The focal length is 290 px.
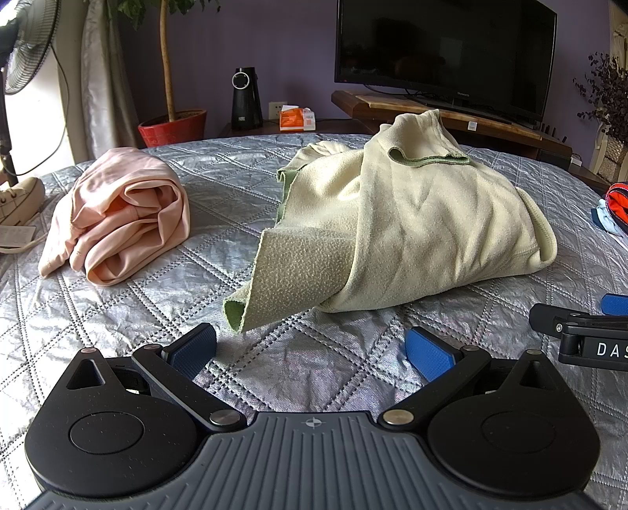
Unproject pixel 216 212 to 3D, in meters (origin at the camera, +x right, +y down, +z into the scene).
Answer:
(-0.081, -0.040, 0.234)

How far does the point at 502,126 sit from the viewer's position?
801mm

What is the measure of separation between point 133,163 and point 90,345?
160mm

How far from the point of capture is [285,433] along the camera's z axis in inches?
2.04

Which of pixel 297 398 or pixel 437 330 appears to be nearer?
pixel 297 398

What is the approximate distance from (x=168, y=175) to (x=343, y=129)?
87.3cm

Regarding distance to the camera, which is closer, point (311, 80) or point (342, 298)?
point (342, 298)

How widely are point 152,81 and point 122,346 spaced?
1204 millimetres

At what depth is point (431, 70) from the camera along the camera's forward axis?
2.642 ft

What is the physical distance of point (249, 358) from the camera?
0.128 m

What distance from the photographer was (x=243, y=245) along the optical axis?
19.6 centimetres

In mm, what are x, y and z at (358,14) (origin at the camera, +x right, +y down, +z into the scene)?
(143, -781, 677)

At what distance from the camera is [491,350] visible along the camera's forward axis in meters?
0.130

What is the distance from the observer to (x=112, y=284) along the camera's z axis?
15.8cm

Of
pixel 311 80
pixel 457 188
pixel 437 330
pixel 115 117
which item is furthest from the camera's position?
pixel 311 80

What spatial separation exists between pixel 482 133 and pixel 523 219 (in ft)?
2.953

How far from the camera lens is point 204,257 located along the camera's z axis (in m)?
0.187

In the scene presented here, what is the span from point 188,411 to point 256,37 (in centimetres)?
124.9

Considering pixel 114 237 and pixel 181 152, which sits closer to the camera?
pixel 114 237

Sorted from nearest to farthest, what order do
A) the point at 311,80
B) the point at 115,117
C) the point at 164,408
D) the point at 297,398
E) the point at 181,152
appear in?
the point at 164,408
the point at 297,398
the point at 181,152
the point at 115,117
the point at 311,80

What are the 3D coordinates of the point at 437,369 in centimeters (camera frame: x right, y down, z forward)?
(5.0, 4.4, 10.6)

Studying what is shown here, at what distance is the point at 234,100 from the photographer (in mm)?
872

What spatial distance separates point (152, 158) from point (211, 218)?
3.20 inches
